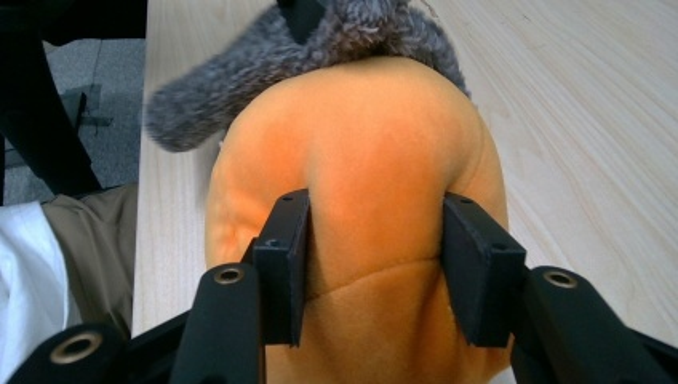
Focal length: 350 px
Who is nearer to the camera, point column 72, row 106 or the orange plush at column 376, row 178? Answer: The orange plush at column 376, row 178, by the look of it.
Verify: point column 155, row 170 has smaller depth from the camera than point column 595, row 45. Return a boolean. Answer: True
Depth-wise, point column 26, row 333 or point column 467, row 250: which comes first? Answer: Closer: point column 467, row 250
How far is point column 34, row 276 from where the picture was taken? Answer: Estimated at 249 mm.
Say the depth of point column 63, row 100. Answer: The camera is 1219 mm from point column 63, row 100.
